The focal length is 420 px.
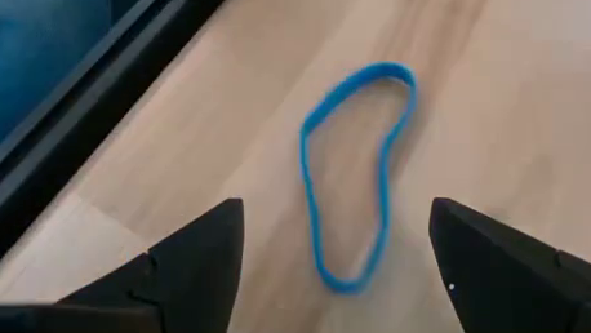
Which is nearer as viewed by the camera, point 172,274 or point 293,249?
point 172,274

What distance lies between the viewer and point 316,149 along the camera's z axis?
0.444 ft

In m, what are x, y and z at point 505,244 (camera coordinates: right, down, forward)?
(0.039, 0.014, 0.077)

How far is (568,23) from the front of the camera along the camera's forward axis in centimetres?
14.8

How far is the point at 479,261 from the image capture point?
0.08m

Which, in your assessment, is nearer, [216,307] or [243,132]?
[216,307]

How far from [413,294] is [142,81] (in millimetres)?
120

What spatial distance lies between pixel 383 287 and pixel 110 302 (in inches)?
3.03

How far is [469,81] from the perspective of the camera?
141 millimetres

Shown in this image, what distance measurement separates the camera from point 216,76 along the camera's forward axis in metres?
0.15

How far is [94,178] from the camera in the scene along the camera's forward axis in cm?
13.9

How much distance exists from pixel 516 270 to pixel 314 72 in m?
0.10

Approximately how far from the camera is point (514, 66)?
0.466ft

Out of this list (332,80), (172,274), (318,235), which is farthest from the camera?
(332,80)

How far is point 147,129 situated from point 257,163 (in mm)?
41

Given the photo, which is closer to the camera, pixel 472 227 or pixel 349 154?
pixel 472 227

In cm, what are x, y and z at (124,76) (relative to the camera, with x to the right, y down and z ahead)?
(-6.3, -3.3, 15.3)

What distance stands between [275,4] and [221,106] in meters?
0.05

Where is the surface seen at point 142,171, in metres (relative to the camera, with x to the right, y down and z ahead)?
(-0.050, 0.001, 0.138)

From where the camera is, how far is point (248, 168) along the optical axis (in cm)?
13.5

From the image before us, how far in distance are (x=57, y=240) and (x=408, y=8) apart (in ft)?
0.48

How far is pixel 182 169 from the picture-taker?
0.450 ft

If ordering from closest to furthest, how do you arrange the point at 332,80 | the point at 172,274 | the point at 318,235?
the point at 172,274 → the point at 318,235 → the point at 332,80
